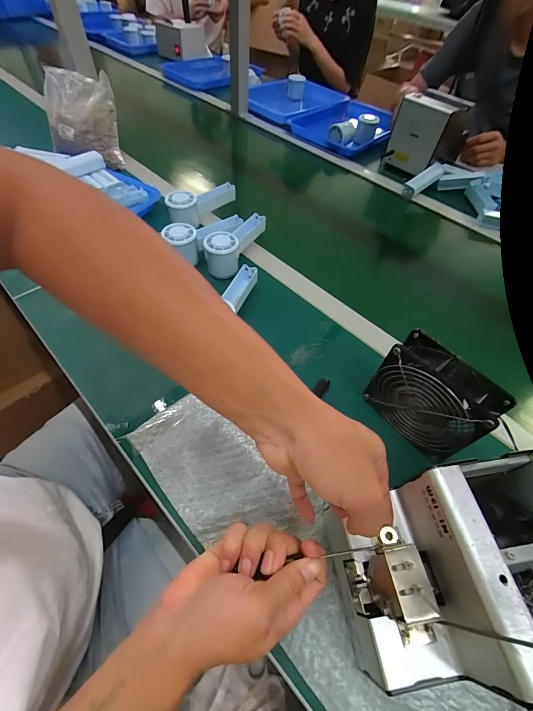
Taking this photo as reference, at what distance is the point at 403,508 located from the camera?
0.277m

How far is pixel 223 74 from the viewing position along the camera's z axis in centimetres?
115.4

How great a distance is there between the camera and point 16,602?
0.248 metres

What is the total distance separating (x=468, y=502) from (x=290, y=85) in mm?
1351

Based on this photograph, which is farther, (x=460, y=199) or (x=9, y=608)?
(x=460, y=199)

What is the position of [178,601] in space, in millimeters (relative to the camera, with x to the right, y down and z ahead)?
(-65, 182, 234)

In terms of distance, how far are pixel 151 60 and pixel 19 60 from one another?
3.441 ft

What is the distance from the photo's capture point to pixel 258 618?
211 mm

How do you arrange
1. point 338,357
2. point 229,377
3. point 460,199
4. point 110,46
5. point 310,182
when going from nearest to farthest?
point 229,377, point 338,357, point 460,199, point 310,182, point 110,46

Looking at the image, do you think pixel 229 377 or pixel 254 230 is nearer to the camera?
pixel 229 377

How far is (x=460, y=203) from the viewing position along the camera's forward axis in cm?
76.9

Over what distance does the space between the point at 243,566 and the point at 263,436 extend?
11.9 cm

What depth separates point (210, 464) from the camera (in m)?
0.367

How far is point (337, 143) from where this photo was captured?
853 mm

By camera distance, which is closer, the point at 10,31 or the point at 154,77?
the point at 154,77

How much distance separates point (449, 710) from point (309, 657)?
0.118m

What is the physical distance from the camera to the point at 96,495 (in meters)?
0.472

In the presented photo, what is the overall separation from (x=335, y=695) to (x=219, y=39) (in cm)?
242.4

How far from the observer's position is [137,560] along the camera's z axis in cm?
44.0

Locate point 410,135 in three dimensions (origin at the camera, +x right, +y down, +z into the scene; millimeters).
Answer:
(349, -533, 766)

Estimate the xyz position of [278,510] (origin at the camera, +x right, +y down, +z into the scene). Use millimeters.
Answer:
(13, 166, 338)

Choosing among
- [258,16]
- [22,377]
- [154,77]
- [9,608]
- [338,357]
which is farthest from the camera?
[258,16]

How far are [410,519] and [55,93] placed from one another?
3.278ft
